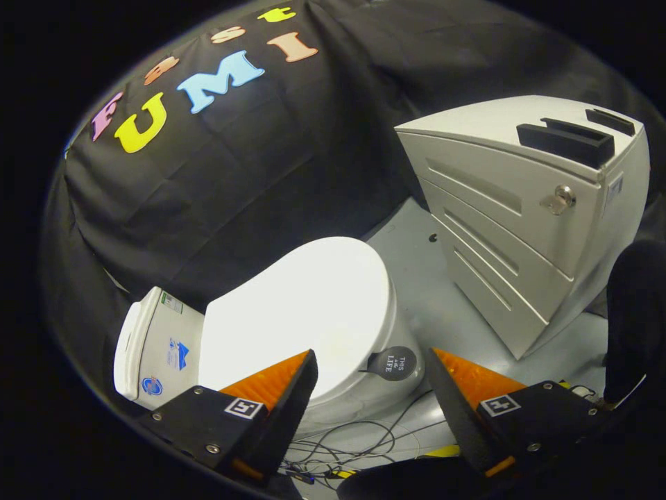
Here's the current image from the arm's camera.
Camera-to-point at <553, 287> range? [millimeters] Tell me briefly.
Close to 158 millimeters.
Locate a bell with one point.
I can't find the bell in this picture.
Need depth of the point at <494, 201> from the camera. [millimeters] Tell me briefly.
Depth: 211 millimeters.
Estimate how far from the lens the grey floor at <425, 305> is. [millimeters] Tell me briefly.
646 millimeters, roughly.
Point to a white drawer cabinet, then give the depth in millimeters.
<522, 229>, 182 millimeters
